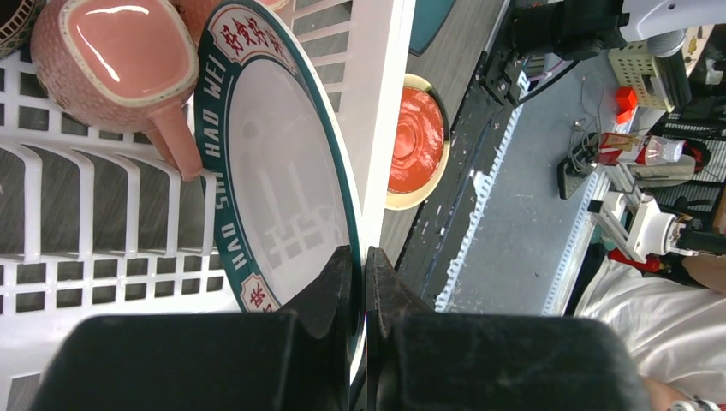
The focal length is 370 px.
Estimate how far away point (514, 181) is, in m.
0.60
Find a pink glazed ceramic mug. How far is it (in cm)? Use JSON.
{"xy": [112, 46], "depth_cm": 16.0}
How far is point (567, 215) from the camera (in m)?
0.76
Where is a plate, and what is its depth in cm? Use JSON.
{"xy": [270, 145], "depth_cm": 18.9}
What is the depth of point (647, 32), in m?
0.40
